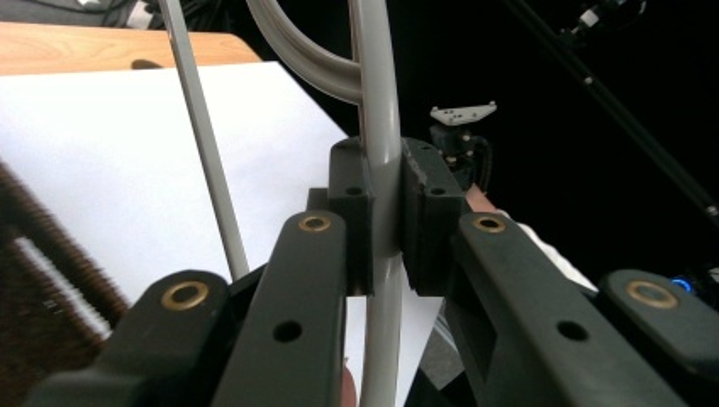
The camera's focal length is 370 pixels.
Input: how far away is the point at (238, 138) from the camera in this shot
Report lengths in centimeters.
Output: around 49.1 centimeters
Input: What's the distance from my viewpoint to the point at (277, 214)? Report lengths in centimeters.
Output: around 44.8 centimeters
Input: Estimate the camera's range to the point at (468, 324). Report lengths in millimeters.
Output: around 77 millimeters
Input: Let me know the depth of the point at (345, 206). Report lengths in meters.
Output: around 0.084 meters
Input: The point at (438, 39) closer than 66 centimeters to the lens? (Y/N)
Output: N
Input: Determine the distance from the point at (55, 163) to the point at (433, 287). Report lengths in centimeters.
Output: around 36.5 centimeters
